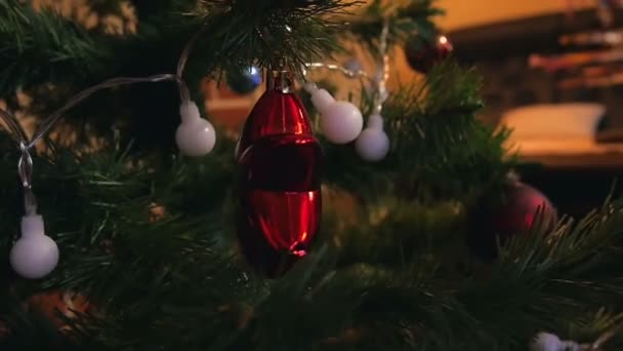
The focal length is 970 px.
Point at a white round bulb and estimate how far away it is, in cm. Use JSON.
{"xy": [34, 250], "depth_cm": 38.7}
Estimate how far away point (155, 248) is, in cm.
40.8
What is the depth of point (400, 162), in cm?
52.2
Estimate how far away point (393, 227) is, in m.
0.57
